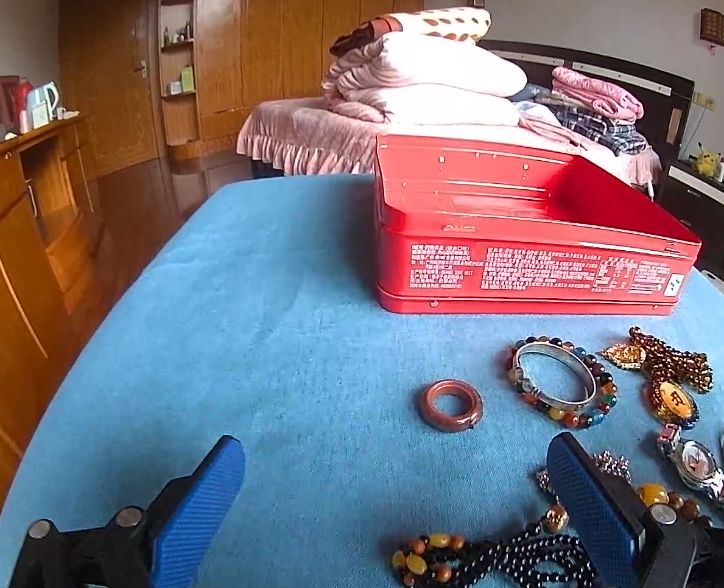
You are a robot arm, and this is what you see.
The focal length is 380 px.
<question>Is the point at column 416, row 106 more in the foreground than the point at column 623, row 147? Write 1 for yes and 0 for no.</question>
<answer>1</answer>
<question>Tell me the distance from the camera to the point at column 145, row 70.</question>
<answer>103.5 inches.</answer>
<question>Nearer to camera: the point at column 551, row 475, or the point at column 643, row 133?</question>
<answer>The point at column 551, row 475.</answer>
